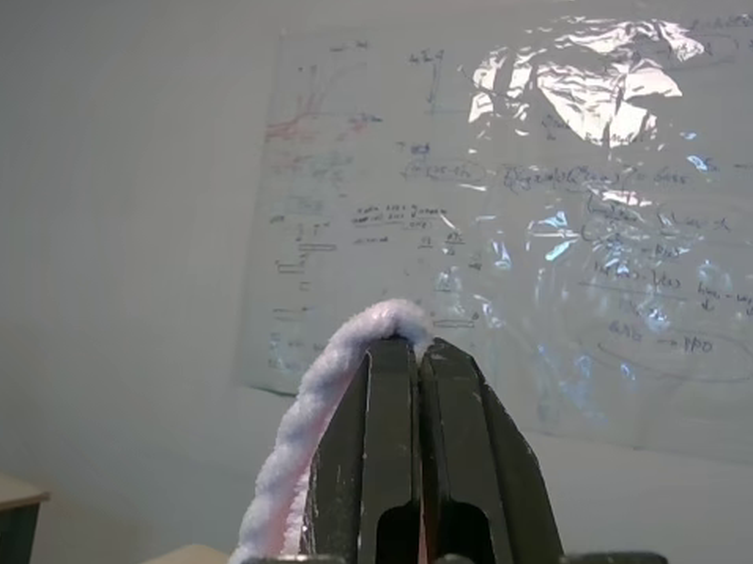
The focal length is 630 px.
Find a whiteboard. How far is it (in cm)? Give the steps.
Pixel: (605, 183)
Edges: (549, 0), (549, 432)
Apparent span = 432 - 0 = 432 px
True span ≈ 81.2 cm
Distance from the camera = focal length × true span / apparent span = 630 × 81.2 / 432 = 118.4 cm
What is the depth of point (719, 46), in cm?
103.8
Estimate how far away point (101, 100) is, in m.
1.680
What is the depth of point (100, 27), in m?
1.709
